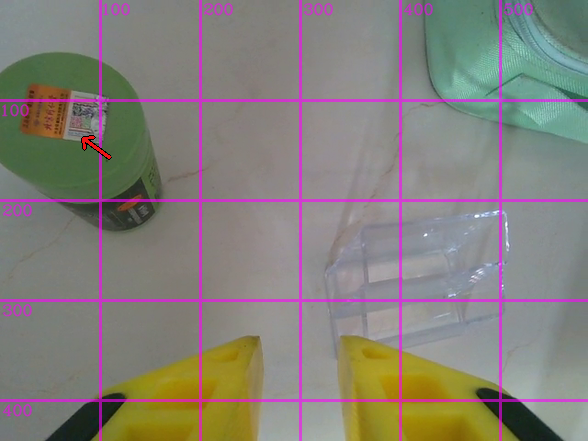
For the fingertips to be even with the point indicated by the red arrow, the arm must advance 5 centimetres.
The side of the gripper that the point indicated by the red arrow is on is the left.
